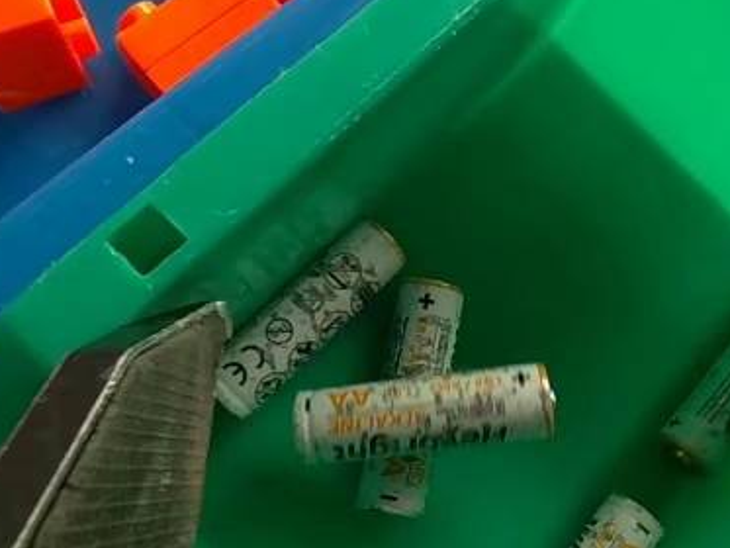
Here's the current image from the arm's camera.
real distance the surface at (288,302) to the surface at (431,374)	34 mm
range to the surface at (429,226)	181 mm
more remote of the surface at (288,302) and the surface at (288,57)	The surface at (288,302)
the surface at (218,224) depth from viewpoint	97 mm
